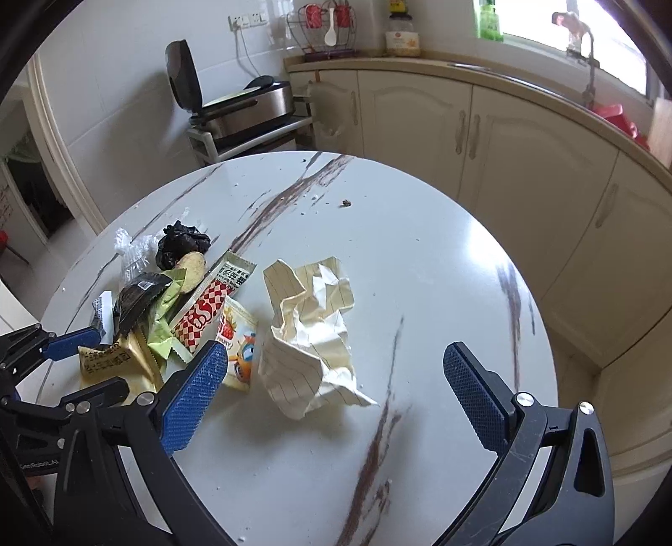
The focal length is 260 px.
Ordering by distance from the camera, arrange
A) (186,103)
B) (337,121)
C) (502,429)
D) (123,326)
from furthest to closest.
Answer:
(337,121), (186,103), (123,326), (502,429)

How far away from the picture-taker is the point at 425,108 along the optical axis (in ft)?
2.111

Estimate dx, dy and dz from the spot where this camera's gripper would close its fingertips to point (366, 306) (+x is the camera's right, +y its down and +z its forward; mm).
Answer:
(19, -14, 31)

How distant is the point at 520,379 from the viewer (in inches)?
4.39

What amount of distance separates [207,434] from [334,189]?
236 millimetres

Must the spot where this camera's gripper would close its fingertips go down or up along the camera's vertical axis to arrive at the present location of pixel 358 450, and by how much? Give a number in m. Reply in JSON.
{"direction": "down", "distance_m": 0.051}

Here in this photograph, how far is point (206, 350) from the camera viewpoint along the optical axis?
0.315 feet

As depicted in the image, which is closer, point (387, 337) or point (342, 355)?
point (342, 355)

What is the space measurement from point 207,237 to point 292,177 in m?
0.124

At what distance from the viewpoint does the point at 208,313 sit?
0.532ft

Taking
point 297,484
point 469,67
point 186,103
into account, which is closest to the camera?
point 297,484

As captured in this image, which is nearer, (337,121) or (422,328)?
(422,328)

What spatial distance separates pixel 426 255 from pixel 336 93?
950mm

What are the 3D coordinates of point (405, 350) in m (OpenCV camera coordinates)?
(0.040, 0.045, 0.137)

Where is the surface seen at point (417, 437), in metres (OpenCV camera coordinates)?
(0.042, 0.083, 0.104)

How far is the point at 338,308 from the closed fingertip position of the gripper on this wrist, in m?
0.019

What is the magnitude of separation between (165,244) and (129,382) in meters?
0.112

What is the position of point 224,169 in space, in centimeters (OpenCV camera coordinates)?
(-15.9, -14.8, 33.3)

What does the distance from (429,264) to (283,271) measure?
102 millimetres

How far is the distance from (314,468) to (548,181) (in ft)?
2.543

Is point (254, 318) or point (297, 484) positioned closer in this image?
point (297, 484)

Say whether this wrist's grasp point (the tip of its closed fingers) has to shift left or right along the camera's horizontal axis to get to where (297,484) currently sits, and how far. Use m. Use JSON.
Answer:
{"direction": "left", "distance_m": 0.019}

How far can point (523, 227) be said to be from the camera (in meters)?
0.629

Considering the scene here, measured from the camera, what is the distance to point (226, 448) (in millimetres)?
107

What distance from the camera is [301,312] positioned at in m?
0.123

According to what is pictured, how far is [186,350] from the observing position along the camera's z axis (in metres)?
0.148

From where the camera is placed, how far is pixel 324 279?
135 mm
